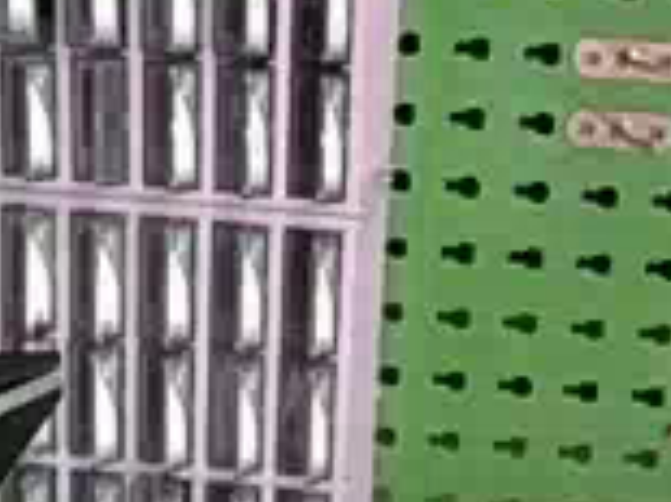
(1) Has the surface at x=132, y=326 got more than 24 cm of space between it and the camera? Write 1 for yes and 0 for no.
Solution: 1
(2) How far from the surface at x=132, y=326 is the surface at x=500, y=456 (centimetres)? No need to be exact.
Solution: Roughly 33 cm.
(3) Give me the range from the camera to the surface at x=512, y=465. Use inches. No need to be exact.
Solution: Estimated at 30 in.
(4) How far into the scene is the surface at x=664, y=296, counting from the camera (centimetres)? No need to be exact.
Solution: Roughly 71 cm from the viewpoint.
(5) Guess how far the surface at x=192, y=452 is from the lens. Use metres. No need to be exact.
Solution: Depth: 0.62 m.
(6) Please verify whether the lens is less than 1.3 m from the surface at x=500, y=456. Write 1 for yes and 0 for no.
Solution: 1
